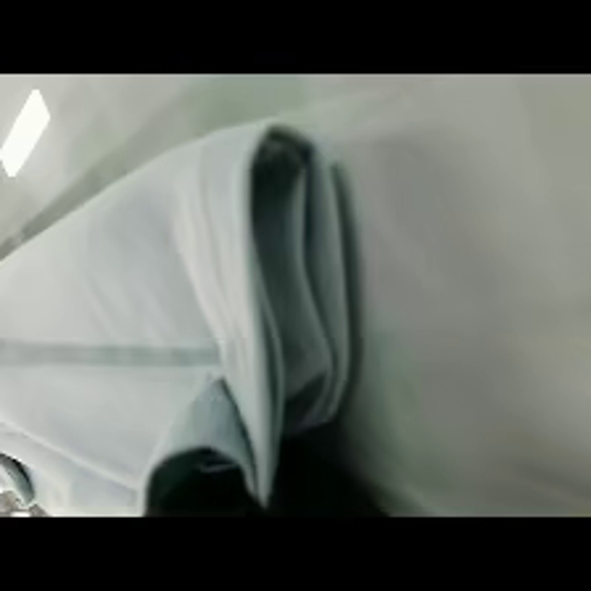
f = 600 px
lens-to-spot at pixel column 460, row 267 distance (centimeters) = 11.5
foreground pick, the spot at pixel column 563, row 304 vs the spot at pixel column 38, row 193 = spot at pixel column 563, row 304
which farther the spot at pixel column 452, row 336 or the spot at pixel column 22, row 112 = spot at pixel column 22, row 112
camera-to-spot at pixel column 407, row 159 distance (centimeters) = 11.4
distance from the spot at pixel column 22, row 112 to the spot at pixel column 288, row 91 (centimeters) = 15.2
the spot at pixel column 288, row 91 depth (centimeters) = 12.9
